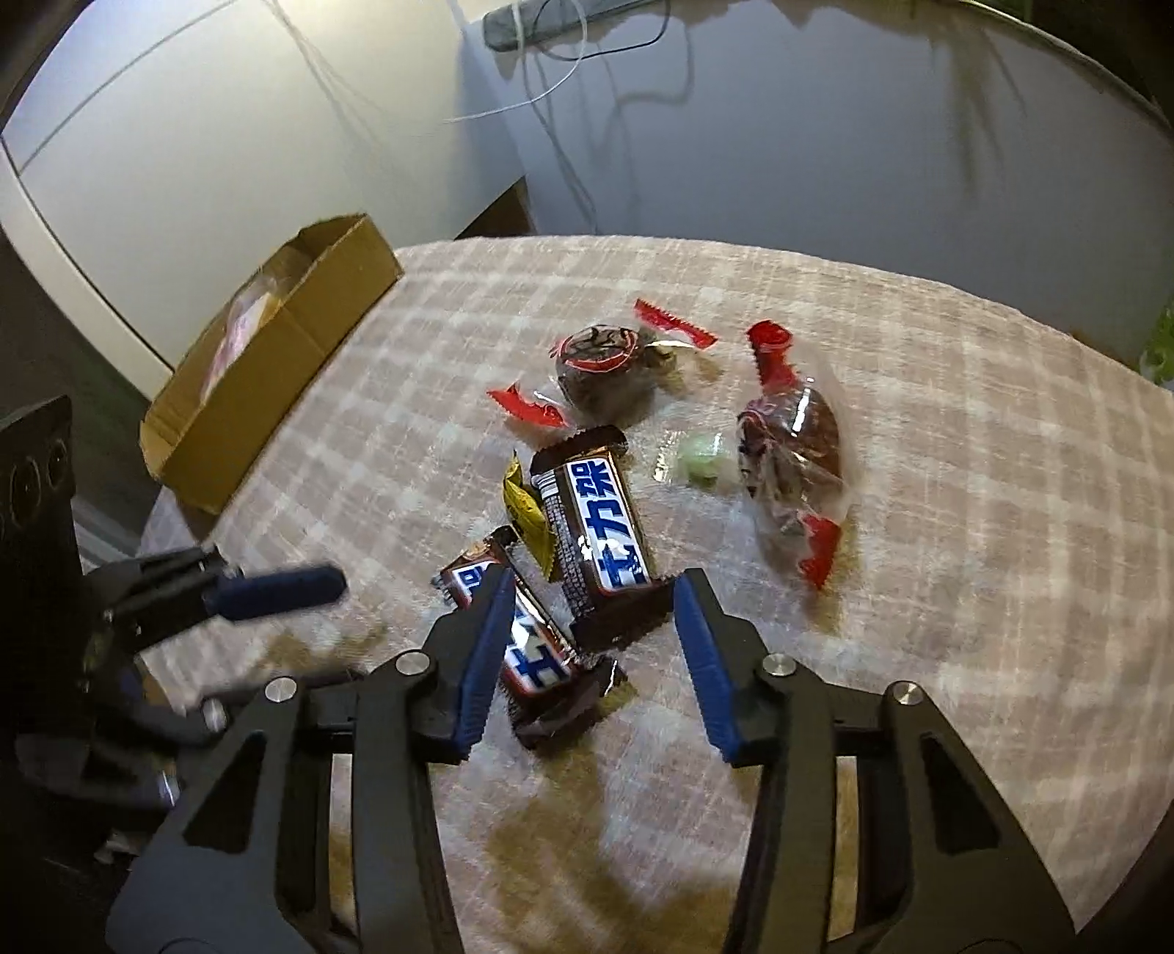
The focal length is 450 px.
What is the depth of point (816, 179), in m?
0.472
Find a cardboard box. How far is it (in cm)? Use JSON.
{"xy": [242, 402], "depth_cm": 24.1}
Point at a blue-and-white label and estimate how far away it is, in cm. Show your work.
Location: (609, 528)
Edge pixels: (584, 530), (632, 516)
Size in the image = sqrt((632 - 584)^2 + (530 - 516)^2) = 50 px
True size: about 1.7 cm
Distance from the camera = focal length * true size / size in the image = 450 * 1.7 / 50 = 15.3 cm
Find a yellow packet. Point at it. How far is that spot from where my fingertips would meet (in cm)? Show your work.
Where the fingertips would meet: at (593, 588), depth: about 12.9 cm
Yellow packet: at (527, 518), depth: about 15.9 cm
Ahead = object depth - fingertip depth = 15.9 - 12.9 = 3.0 cm
Right of the fingertips: about -2.3 cm
Down from the fingertips: about -1.7 cm
Total distance = sqrt(ahead^2 + right^2 + down^2) = sqrt(3.0^2 + (-2.3)^2 + (-1.7)^2) = 4.1 cm
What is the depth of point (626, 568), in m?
0.140
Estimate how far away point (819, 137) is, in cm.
41.4
